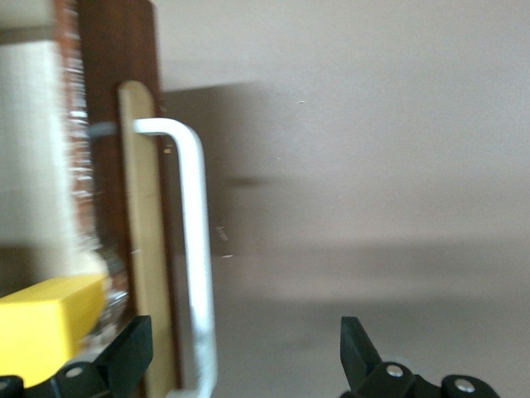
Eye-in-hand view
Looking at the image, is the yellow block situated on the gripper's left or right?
Left.
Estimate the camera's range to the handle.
172 millimetres.
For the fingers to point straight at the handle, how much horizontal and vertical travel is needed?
32 millimetres left; 92 millimetres up.
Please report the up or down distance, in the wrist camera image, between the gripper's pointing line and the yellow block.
7 millimetres up.
